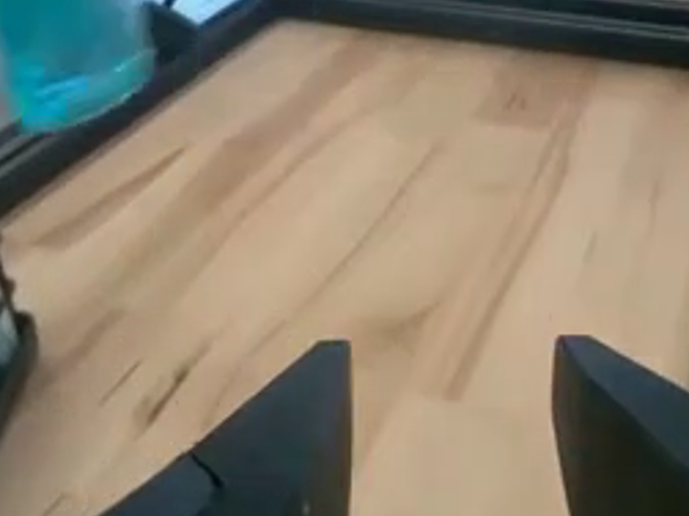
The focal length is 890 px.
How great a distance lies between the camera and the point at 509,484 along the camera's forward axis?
0.29 meters

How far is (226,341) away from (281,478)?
29.0cm

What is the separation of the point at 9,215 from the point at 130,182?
0.198 ft

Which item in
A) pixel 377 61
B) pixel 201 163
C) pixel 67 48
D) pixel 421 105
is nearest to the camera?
pixel 67 48

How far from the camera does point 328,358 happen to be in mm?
99

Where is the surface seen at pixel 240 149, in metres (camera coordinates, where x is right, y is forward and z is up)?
(-0.056, 0.484, 0.059)

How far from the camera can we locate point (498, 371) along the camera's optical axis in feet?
1.10

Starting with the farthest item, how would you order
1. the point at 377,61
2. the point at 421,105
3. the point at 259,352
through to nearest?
the point at 377,61
the point at 421,105
the point at 259,352

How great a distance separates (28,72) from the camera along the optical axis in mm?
140

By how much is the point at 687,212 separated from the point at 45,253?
0.30m

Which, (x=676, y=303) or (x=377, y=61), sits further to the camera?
(x=377, y=61)

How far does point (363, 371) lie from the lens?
0.34 metres

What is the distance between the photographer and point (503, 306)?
1.201ft

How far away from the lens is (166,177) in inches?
18.33

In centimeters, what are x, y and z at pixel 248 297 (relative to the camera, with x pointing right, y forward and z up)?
(-4.0, 37.9, -1.6)

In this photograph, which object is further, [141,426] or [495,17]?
[495,17]

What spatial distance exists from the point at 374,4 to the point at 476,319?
1.076 feet

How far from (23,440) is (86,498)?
3.9 cm

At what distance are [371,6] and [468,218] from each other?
0.25m

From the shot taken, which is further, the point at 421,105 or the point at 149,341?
the point at 421,105

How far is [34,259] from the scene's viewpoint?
41.1 centimetres

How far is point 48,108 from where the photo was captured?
144mm

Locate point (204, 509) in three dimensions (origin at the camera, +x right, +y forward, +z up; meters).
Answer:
(-0.010, 0.066, -0.018)
